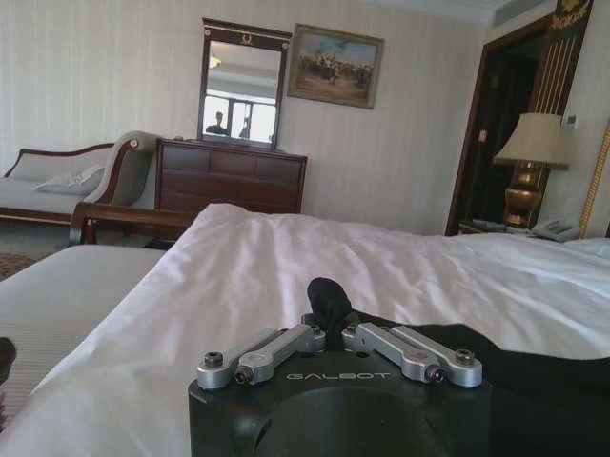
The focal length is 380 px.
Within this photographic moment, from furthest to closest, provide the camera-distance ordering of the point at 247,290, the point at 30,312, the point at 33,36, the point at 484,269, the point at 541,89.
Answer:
the point at 33,36
the point at 541,89
the point at 484,269
the point at 30,312
the point at 247,290

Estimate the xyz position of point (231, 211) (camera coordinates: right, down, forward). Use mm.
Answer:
(-281, -82, 1408)

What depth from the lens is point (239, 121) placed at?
330.0cm

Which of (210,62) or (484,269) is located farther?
(210,62)

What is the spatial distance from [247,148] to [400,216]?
164.0 cm

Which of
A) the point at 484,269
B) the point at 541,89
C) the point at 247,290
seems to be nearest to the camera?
the point at 247,290

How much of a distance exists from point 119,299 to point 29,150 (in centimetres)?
280.5

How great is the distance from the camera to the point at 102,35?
3017 mm

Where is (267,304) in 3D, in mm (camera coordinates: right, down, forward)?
(-67, 120, 644)

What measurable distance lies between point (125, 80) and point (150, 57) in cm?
28.1

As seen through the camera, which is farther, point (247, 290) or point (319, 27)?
point (319, 27)

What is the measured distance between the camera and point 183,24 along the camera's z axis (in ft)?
10.124

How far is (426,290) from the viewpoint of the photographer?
0.835 m

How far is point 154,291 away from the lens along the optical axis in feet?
1.948

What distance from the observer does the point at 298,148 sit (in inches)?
135.71

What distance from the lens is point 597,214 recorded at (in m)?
2.151

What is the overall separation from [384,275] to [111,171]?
2.313m

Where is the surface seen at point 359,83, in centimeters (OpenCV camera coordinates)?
(48.0, -135.8, 338.3)

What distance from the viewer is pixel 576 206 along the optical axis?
2299mm

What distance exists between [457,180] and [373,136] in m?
0.920

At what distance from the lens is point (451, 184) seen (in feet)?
12.088

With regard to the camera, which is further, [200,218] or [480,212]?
[480,212]

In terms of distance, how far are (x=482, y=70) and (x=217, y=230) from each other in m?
3.289
